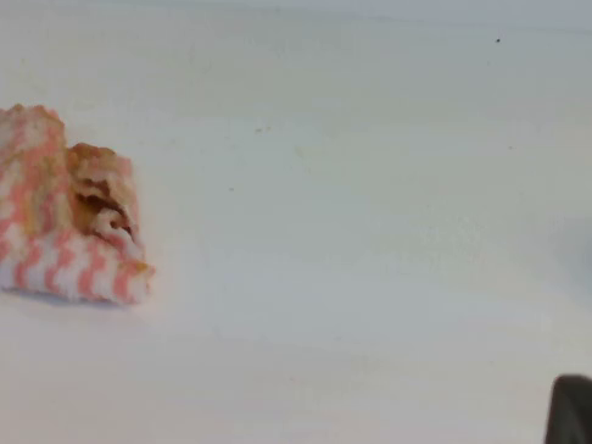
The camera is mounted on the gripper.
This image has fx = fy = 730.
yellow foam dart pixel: not found
deeper of the spot at pixel x=518, y=112 and the spot at pixel x=243, y=314: the spot at pixel x=518, y=112
the pink-striped cloth depth: 330 mm
